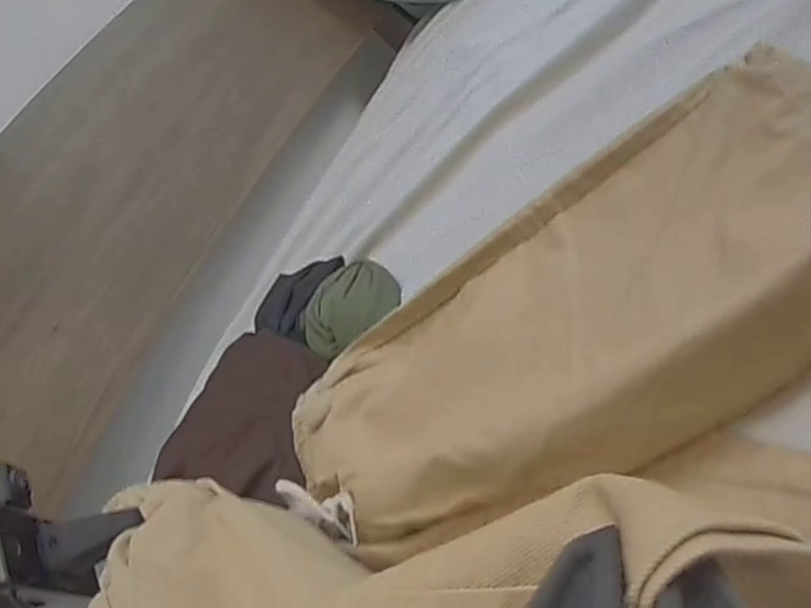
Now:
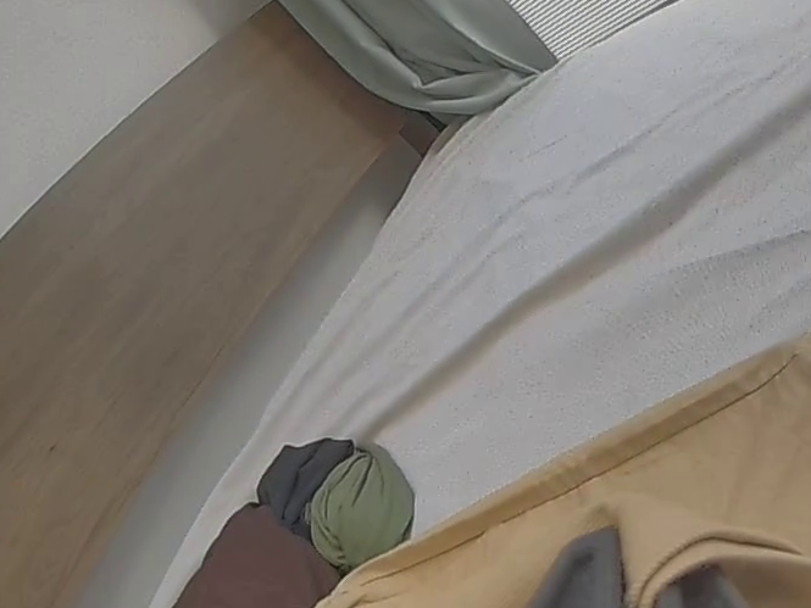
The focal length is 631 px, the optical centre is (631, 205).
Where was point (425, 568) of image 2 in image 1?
[410, 333]
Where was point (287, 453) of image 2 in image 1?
[281, 281]
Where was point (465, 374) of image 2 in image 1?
[444, 185]
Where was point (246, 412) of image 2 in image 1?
[241, 292]
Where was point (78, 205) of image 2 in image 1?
[72, 99]
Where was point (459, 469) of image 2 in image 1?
[439, 249]
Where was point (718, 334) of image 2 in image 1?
[666, 87]
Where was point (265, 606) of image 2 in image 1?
[262, 404]
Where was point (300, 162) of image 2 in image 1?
[282, 55]
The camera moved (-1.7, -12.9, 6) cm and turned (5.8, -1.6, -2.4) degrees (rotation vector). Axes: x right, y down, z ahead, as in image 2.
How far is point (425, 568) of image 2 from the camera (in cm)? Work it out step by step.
Same point in image 1: (410, 333)
Lens distortion: too large to triangulate
Depth ≈ 41.7 cm
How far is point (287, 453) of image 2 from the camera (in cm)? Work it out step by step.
Same point in image 1: (281, 281)
Lens distortion: too large to triangulate
Depth ≈ 58.2 cm
